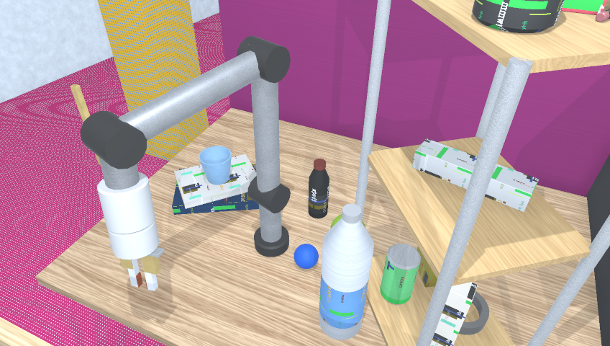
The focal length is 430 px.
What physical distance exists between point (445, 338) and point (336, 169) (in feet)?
2.01

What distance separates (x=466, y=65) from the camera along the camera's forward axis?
1.12 meters

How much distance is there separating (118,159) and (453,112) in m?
0.93

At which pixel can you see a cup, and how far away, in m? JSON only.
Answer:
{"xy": [216, 157], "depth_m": 1.153}

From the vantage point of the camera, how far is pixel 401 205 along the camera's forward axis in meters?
0.68

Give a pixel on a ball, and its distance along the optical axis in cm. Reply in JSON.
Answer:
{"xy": [306, 256], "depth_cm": 94.4}

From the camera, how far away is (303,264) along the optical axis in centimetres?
94.7

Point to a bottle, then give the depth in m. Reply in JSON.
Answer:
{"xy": [344, 274], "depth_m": 0.717}

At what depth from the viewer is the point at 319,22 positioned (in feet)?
4.03

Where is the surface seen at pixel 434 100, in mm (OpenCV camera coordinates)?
(370, -206, 1216)

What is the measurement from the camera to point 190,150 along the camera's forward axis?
1.34 m

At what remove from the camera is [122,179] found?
2.056 feet

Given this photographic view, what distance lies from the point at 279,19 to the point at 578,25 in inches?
37.67

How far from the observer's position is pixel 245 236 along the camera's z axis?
3.466 feet

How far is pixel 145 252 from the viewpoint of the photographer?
686 mm

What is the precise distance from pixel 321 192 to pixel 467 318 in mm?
424

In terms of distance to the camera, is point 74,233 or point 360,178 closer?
point 360,178

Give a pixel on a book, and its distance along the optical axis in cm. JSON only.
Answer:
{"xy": [208, 192], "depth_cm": 110.9}

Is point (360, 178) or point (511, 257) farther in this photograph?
point (360, 178)

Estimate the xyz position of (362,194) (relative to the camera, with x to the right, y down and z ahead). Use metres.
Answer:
(0.113, 0.043, 0.843)

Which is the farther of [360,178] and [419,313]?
[419,313]
